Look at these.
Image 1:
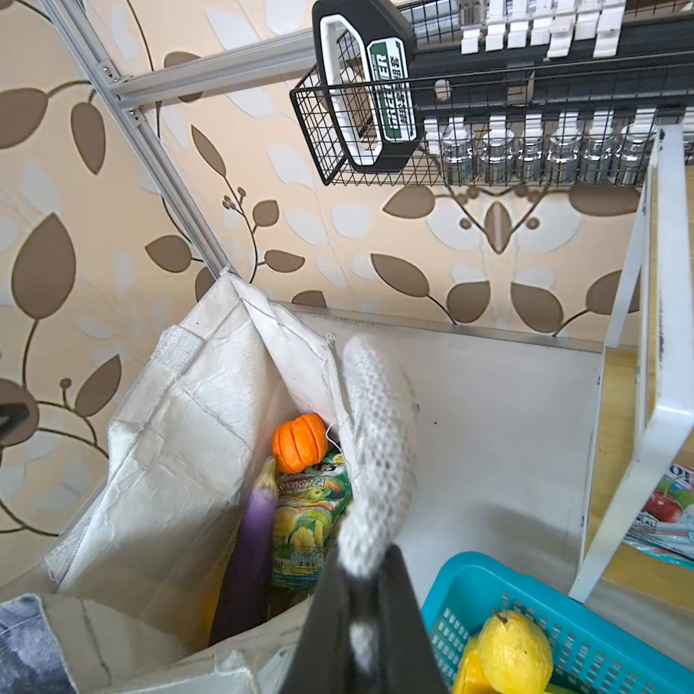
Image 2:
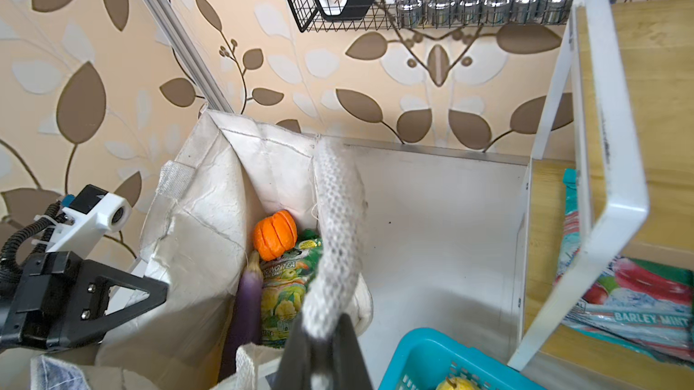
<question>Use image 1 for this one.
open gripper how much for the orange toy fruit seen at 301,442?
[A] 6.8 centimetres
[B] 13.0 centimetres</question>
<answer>A</answer>
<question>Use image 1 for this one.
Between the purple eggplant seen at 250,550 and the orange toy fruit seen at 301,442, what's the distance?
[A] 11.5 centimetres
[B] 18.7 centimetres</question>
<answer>A</answer>
